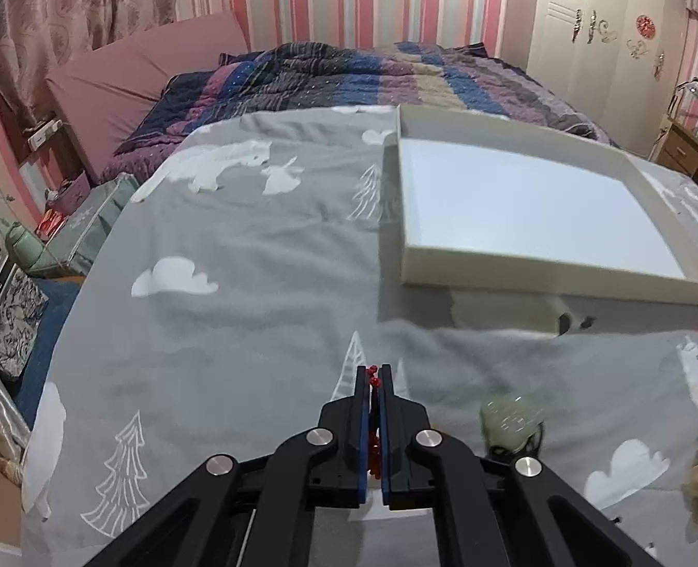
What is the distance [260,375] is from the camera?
16.3 centimetres

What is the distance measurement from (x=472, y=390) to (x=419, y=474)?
0.329 feet

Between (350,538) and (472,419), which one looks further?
(472,419)

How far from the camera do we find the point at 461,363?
0.540 feet

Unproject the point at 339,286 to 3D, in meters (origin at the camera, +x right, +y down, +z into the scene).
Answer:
(-0.006, 0.002, 0.201)

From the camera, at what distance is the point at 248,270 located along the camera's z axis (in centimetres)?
21.1

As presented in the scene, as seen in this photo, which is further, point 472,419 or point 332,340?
point 332,340

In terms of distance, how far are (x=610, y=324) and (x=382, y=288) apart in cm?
17.1

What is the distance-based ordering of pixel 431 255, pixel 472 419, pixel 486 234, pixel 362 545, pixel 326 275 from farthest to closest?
pixel 486 234 > pixel 326 275 > pixel 431 255 > pixel 472 419 > pixel 362 545

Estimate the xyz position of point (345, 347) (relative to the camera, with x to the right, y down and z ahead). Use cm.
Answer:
(-0.2, 3.5, 17.3)

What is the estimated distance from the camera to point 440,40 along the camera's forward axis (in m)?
2.08

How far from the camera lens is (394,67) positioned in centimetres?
132.8

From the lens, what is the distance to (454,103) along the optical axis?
100.7cm

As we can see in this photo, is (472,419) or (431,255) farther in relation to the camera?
(431,255)

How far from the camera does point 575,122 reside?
2.869 feet

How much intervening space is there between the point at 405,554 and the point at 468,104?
1.28m

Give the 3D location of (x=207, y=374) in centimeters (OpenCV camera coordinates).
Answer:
(-8.0, 5.0, 16.3)

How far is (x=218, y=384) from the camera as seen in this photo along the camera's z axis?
0.523 feet

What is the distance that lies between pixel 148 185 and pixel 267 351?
0.895ft

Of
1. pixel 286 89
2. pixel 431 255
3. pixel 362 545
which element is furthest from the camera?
pixel 286 89

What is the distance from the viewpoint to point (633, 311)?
6.96 inches

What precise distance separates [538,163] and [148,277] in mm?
413

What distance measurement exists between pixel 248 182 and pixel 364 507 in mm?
278
